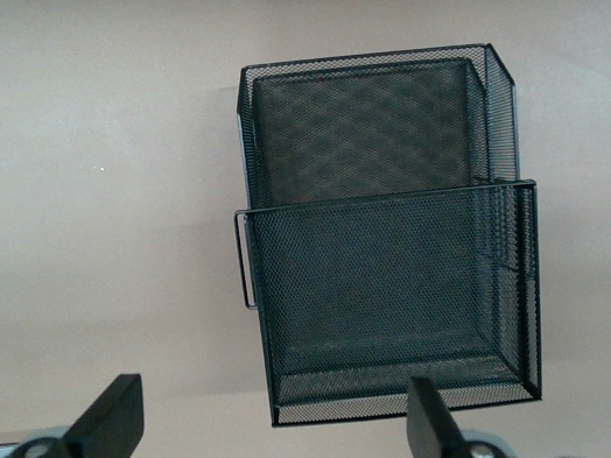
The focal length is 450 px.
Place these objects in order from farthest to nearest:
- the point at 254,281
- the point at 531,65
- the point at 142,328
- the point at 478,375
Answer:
the point at 142,328, the point at 531,65, the point at 478,375, the point at 254,281

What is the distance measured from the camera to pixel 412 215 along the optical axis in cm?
51.6

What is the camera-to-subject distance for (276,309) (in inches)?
20.86

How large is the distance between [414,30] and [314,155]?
0.580 ft

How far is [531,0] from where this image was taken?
48.8 centimetres

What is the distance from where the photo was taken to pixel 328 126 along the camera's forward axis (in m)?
0.510

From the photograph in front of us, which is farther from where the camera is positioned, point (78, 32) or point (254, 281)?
point (78, 32)

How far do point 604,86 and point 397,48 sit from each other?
0.240m

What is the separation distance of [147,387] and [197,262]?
17.2 centimetres

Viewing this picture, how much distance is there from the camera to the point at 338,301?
530 millimetres

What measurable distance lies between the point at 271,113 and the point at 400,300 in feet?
0.860

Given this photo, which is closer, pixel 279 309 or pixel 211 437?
pixel 279 309

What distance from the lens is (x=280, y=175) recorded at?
1.705 ft

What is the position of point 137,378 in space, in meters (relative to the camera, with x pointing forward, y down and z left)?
(0.151, 0.050, 0.056)

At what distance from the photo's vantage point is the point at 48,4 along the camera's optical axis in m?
0.496

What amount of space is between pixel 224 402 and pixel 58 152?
0.359m

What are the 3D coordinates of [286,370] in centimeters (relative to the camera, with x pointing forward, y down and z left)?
(49.0, 15.3, 2.1)

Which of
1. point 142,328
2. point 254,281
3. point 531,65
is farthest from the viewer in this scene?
point 142,328

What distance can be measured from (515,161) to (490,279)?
15.6cm

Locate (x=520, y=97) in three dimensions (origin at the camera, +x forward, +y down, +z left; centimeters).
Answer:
(50.4, -14.9, -24.4)

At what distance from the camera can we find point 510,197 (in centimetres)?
41.3

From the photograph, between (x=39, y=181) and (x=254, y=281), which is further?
(x=39, y=181)

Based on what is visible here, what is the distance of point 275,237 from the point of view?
519mm
